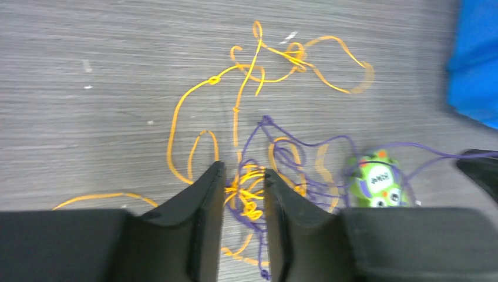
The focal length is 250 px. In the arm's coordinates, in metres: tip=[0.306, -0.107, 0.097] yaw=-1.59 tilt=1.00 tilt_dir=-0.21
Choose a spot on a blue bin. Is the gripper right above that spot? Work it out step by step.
Blue bin: pixel (473, 64)
Going straight down, the gripper lands at: (219, 170)
Gap right in the image ≈ 0.288 m
Gap up in the image ≈ 0.119 m
Image right, in the arm's axes = (cos(yaw), sin(yaw)) = (cos(-1.59), sin(-1.59)) = (-0.019, -1.000)
Image up, in the arm's axes = (-sin(yaw), cos(yaw)) = (1.000, -0.019)
Move = gap right × image right + gap up × image up = 0.288 × (-0.019, -1.000) + 0.119 × (1.000, -0.019) = (0.114, -0.290) m
Goal = tip + move = (0.306, -0.107) + (0.114, -0.290) = (0.420, -0.397) m
Distance to move = √(0.114² + (-0.290)²) = 0.312 m
Lined up (within 0.02 m)? 0.312 ≥ 0.02, so no
